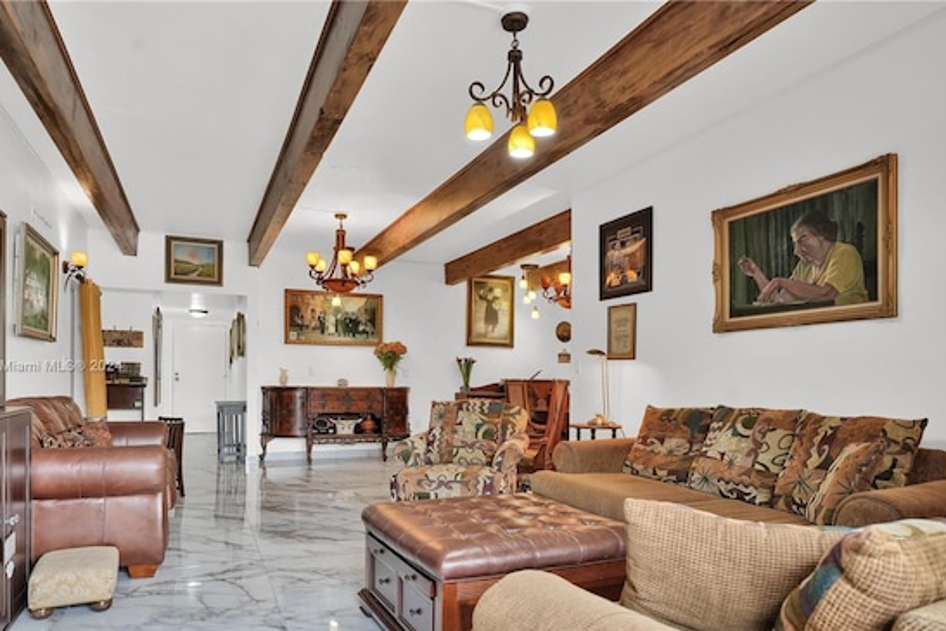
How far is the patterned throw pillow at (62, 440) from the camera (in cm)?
357.6
